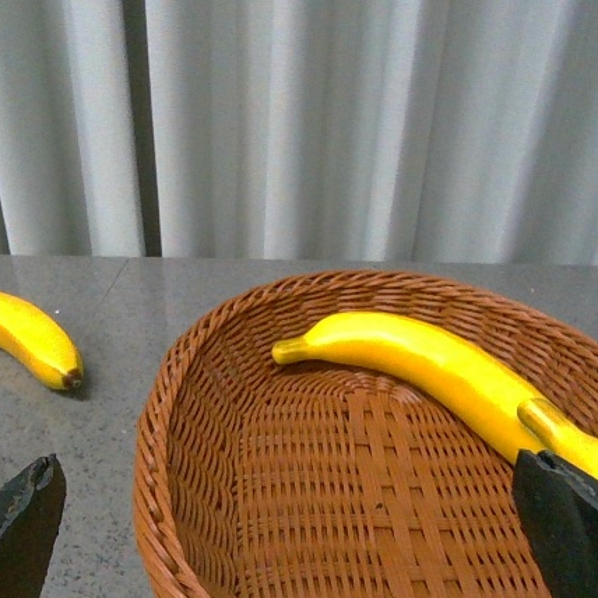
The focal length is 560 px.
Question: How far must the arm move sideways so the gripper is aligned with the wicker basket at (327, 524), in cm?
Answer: Probably 4.2 cm to the right.

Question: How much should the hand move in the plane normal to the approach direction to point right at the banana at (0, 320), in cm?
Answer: The sideways and vertical offset from the gripper's axis to the banana at (0, 320) is 18.1 cm to the left and 12.7 cm down.

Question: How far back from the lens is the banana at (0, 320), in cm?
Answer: About 42.2 cm from the camera.

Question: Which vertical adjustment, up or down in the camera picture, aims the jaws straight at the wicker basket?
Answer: The gripper should go down.

